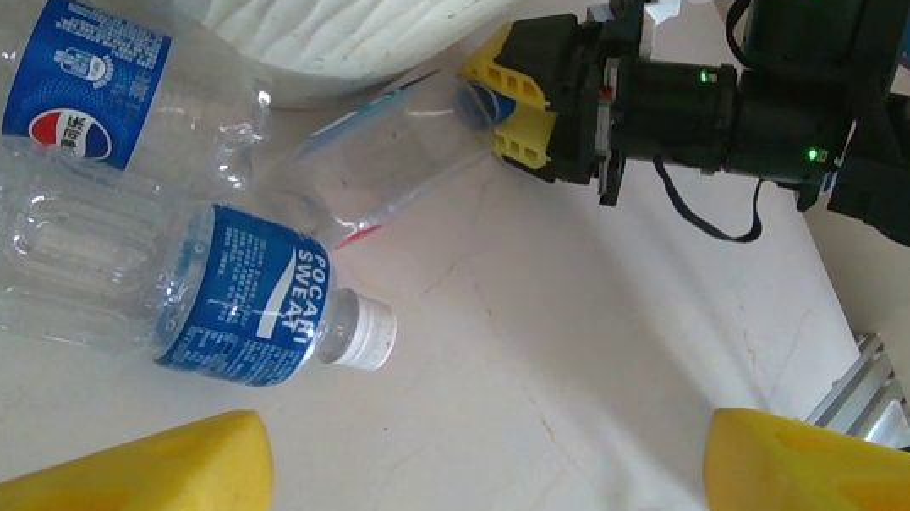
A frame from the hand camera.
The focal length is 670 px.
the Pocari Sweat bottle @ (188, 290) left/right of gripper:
left
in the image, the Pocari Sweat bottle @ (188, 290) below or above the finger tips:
above
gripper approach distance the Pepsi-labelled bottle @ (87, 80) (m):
0.153
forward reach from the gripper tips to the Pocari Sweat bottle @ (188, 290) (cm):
11.9
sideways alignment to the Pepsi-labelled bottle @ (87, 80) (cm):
13.7 to the left
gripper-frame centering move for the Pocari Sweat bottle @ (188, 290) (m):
0.100 to the left, 0.054 down
